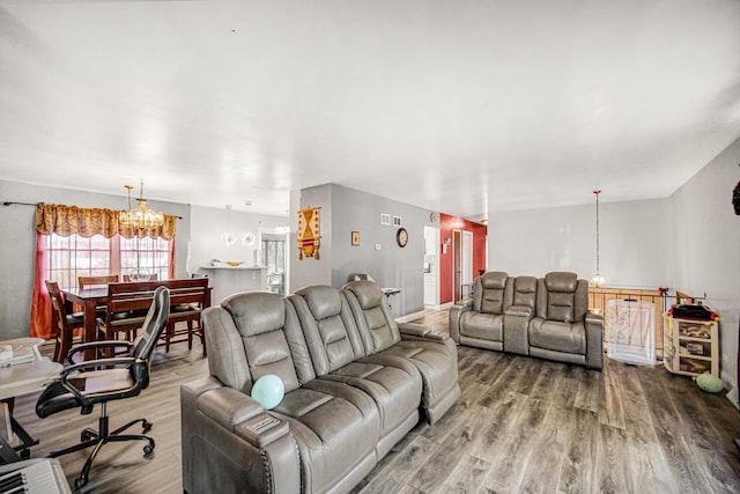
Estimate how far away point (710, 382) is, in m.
3.078
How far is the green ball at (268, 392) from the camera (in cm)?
182.9
